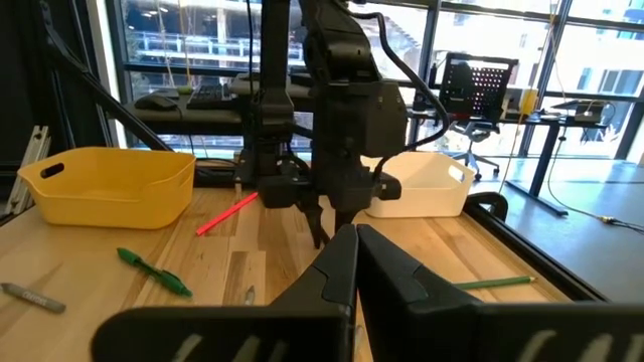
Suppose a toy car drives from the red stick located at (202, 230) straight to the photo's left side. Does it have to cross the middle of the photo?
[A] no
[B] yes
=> [A] no
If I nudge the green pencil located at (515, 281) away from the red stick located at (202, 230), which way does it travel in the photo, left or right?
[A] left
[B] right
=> [B] right
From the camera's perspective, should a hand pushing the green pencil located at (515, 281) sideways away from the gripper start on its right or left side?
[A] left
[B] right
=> [A] left
